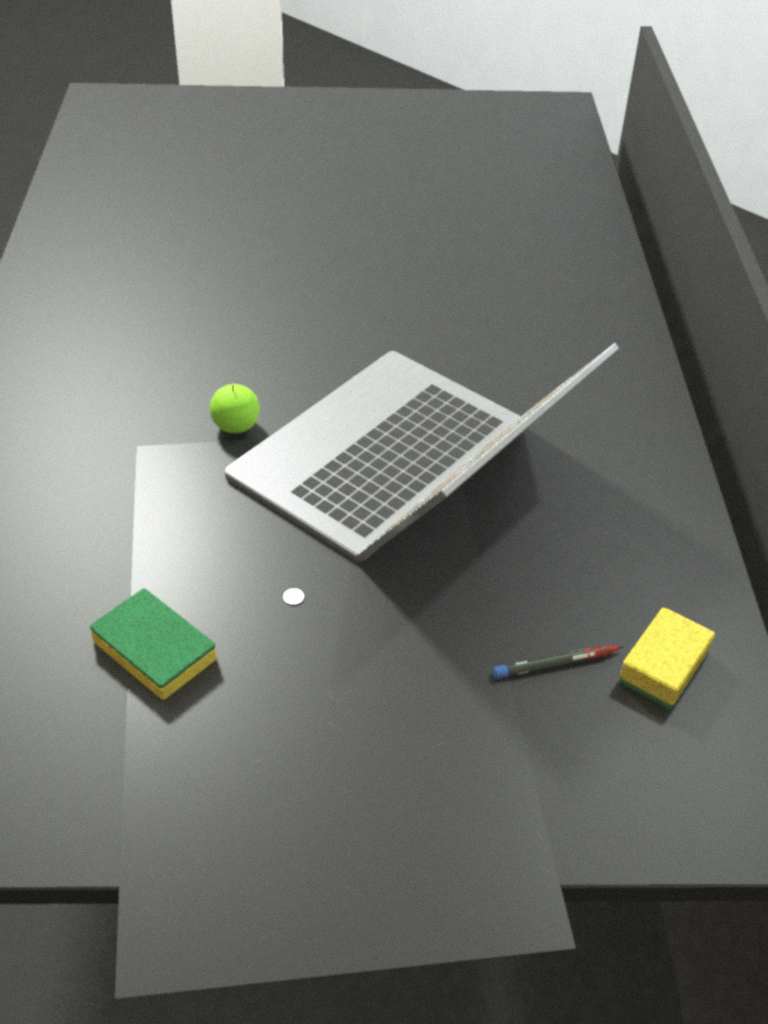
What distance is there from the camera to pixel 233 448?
1.41 metres

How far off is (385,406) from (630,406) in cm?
31.2

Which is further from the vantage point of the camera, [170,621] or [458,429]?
[458,429]

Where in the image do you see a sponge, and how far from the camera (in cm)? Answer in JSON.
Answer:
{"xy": [666, 658], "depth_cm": 115.3}

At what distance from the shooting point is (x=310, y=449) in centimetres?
139.0

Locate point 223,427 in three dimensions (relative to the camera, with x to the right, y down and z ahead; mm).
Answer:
(-192, -101, 1401)

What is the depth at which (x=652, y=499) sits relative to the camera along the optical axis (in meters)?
1.36

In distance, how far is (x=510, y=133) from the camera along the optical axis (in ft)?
6.57

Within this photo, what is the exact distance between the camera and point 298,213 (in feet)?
5.89

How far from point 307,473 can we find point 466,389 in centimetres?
25.2

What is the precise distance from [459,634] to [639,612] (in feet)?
0.64

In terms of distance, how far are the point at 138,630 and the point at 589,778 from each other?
0.46 m

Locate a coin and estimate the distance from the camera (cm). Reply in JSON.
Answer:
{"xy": [293, 596], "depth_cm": 123.8}

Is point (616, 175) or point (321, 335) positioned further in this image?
point (616, 175)

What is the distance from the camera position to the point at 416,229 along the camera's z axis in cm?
177.3

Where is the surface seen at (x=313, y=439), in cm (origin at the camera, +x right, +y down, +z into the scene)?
(-8.4, -8.7, 140.3)

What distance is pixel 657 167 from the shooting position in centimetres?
193.6

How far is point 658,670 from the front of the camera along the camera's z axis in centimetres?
114.2
